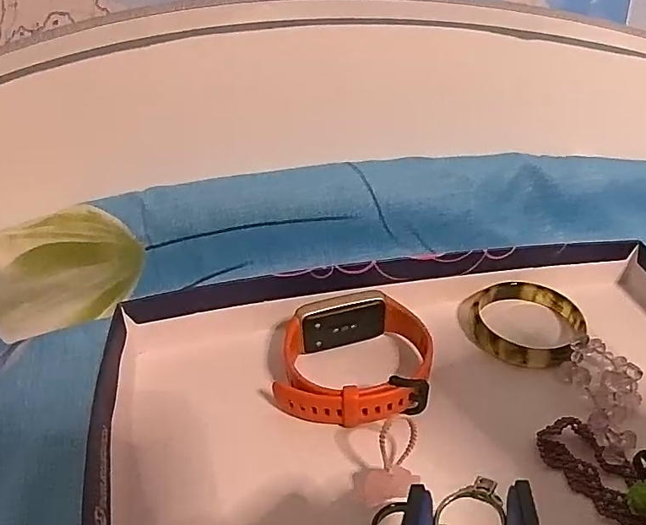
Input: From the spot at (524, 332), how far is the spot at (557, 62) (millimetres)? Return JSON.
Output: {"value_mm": 206}
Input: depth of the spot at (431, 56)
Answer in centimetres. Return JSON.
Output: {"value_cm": 31.2}
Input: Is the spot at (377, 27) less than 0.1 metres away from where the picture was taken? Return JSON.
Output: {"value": false}
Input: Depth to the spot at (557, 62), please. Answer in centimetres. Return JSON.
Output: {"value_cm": 32.4}
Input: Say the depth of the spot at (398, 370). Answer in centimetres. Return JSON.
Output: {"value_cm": 23.0}
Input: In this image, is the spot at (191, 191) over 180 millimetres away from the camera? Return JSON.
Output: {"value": true}
